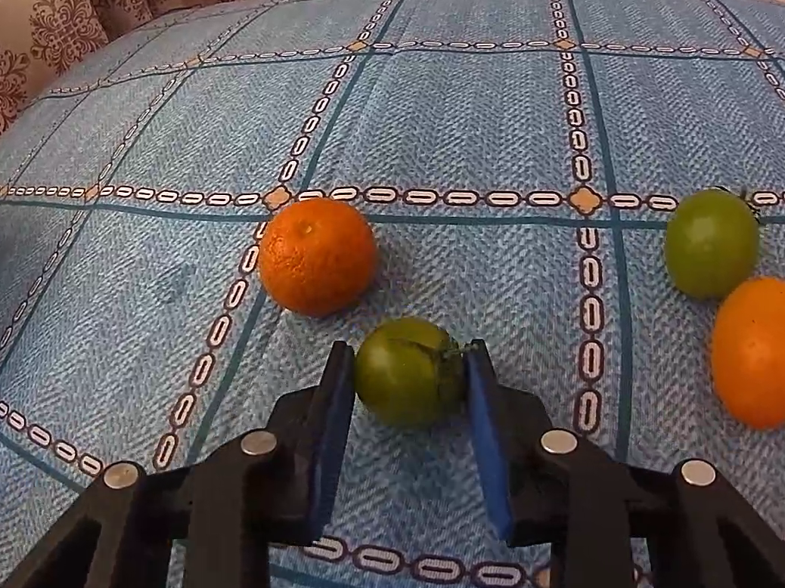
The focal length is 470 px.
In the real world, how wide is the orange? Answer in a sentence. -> My estimate is 3.9 centimetres.
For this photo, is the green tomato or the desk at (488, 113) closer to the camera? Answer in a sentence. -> It's the green tomato.
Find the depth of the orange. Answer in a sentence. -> I'd say 13.7 centimetres.
